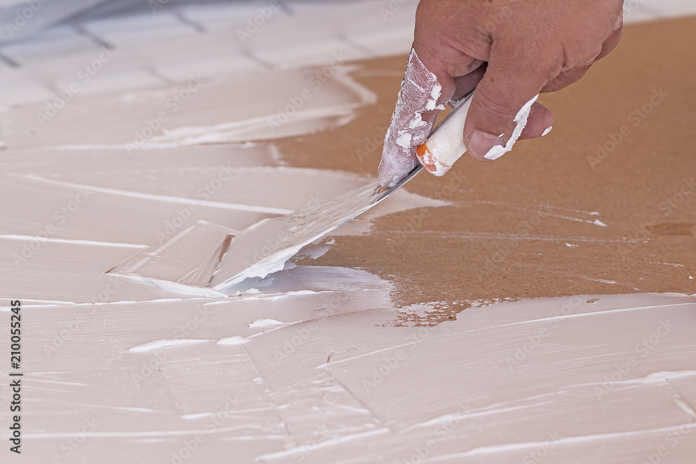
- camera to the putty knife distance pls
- 455 mm
